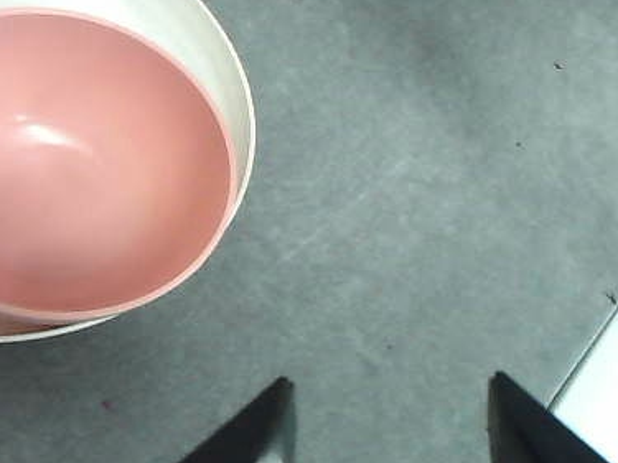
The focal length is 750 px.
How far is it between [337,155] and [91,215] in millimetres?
139

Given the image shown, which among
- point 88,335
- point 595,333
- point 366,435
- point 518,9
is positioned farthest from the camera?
point 518,9

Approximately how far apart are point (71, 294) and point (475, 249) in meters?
0.216

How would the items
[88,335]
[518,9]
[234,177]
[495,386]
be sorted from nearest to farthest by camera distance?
[495,386], [234,177], [88,335], [518,9]

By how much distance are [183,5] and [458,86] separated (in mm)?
186

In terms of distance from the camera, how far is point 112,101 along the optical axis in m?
0.300

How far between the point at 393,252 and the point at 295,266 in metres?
0.054

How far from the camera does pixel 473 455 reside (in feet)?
1.161

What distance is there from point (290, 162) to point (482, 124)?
131 millimetres

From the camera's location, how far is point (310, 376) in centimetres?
33.9

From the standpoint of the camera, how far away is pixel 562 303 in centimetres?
40.9

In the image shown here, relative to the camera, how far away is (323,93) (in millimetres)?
401

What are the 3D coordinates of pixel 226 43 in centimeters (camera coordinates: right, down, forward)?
(-3.4, -7.9, 31.7)

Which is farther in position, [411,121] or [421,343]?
[411,121]

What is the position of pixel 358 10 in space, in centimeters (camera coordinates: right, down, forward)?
(2.9, -12.9, 43.3)

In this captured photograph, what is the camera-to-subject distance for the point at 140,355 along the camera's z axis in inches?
12.45

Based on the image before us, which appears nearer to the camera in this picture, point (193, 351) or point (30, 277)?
point (30, 277)

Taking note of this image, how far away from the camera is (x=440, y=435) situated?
352 millimetres

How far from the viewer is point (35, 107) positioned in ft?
0.975

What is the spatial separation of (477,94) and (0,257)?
285mm

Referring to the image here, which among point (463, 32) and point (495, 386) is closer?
point (495, 386)

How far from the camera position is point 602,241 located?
1.443 ft

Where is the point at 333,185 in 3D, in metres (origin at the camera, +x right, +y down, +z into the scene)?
(0.013, -0.024, 0.382)
